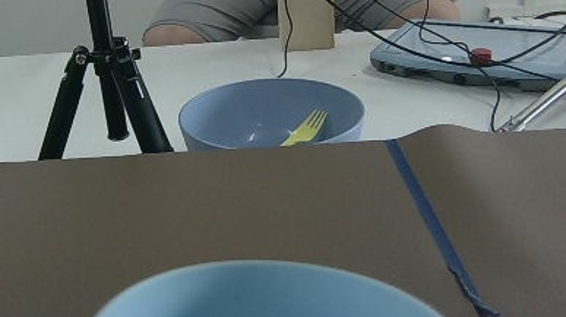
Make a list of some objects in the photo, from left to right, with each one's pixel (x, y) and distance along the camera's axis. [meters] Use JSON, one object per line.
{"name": "blue plastic bowl", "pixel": [258, 113], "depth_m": 0.798}
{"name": "yellow fork", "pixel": [307, 130], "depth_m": 0.776}

